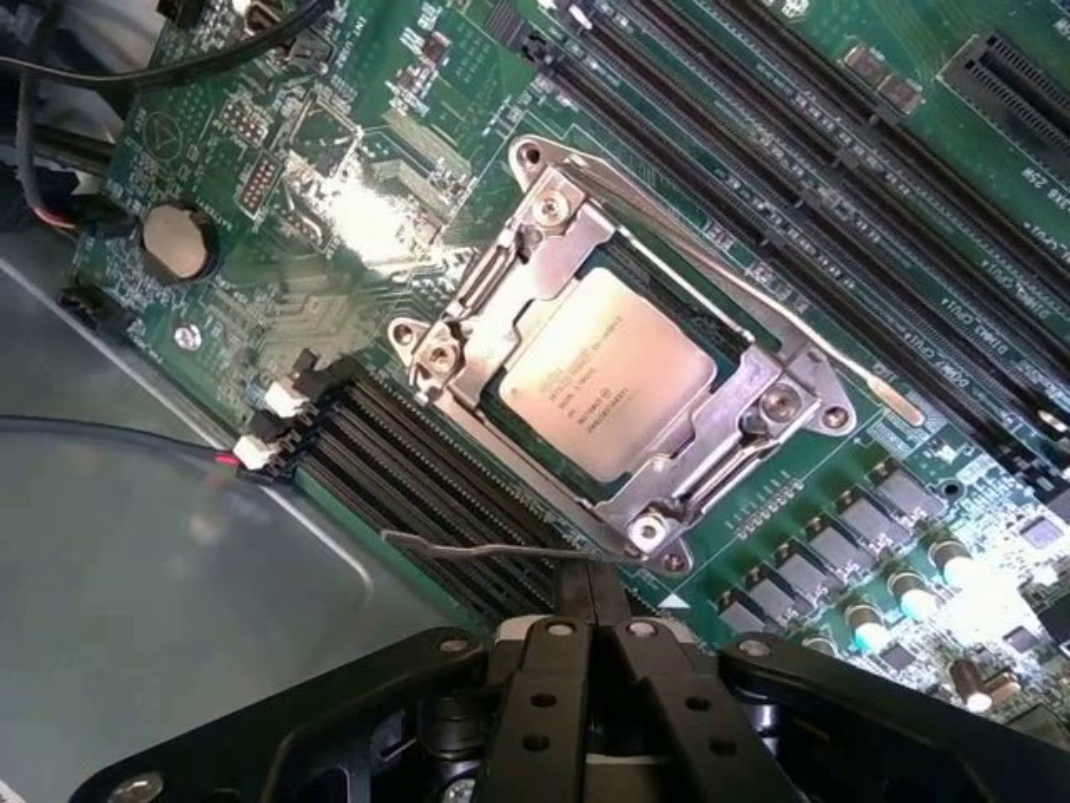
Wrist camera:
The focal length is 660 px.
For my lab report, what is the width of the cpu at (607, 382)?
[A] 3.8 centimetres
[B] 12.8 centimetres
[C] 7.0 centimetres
[A] 3.8 centimetres
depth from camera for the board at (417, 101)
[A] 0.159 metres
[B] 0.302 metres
[A] 0.159 metres
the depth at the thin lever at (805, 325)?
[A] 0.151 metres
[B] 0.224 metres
[A] 0.151 metres
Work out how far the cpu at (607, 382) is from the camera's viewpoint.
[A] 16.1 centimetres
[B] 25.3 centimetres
[A] 16.1 centimetres
